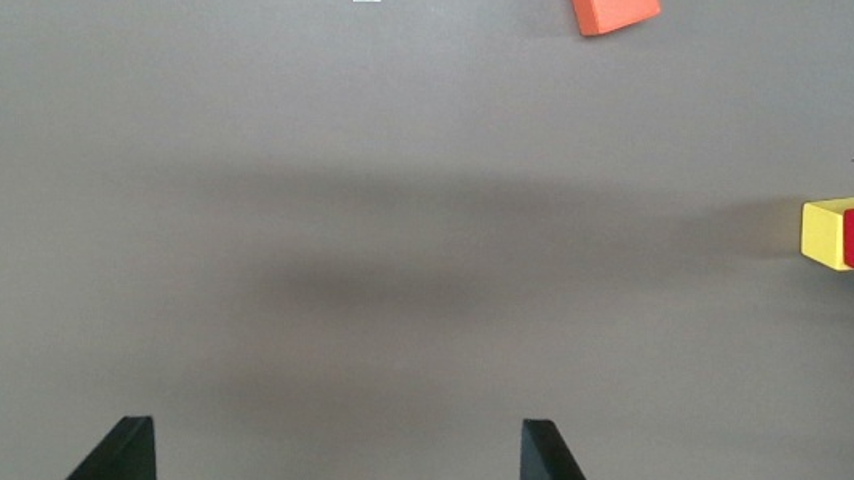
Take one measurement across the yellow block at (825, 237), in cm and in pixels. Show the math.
Actual size ~ 5.7 cm
Opposite edges: (817, 261), (840, 199)
Size in the image = sqrt((840 - 817)**2 + (261 - 199)**2) = 66 px
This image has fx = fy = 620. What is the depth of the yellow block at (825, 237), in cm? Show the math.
Depth = focal length * actual size / size in the image = 620 * 5.7 / 66 = 53.5 cm
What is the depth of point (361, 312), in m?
0.584
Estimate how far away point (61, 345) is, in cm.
59.5
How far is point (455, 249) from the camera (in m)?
0.570
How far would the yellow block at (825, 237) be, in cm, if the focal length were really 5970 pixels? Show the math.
Depth = focal length * actual size / size in the image = 5970 * 5.7 / 66 = 515.6 cm
